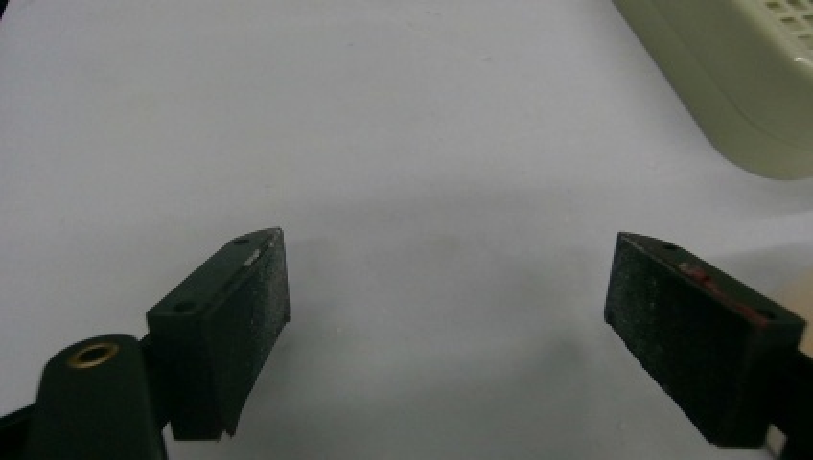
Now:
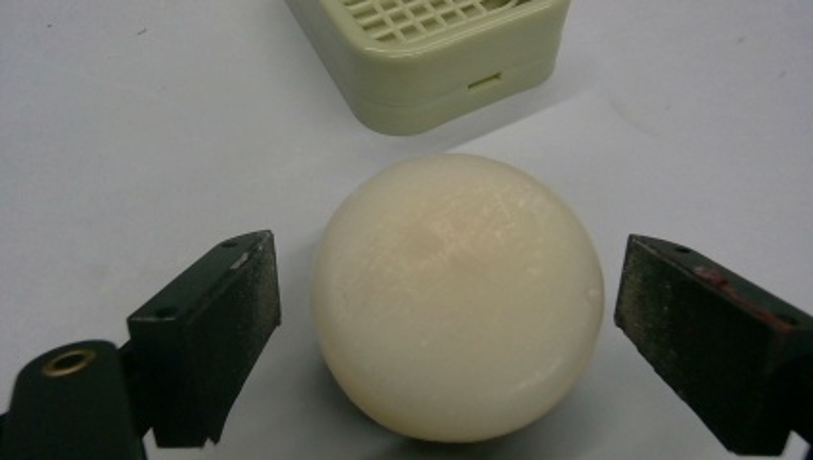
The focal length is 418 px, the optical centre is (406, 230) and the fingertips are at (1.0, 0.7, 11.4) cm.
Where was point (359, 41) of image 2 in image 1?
[790, 48]
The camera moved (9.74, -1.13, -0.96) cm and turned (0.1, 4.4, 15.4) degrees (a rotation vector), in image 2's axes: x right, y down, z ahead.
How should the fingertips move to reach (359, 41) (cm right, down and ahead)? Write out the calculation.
Match in image 1: (790, 48)
Lens distortion: small
Without the rotation = (790, 48) rotated by (-0.1, -4.4, -15.4) degrees = (678, -26)
Disparity in x = 678 - 359 = 319 px
Pixels from centre = 678 - 406 = 272 px
Depth = (focal length × move right - pixels from centre × move ahead) / disparity = (418 × 9.74 - 272 × (-0.96)) / 319 = (4071.32 - (-261.12)) / 319 = 4332.44 / 319 = 13.6 cm
Right of the camera = (x - centre x) × depth / focal length = (359 - 406) × 13.6 / 418 = -1.5 cm
Down from the camera = (y - centre y) × depth / focal length = (41 - 230) × 13.6 / 418 = -6.1 cm
From the fingertips = (right, down, depth) - fingertips = (-1.5, -6.1, 13.6) - (1.0, 0.7, 11.4) = (-2.5, -6.8, 2.2) cm
Between the fingers? no
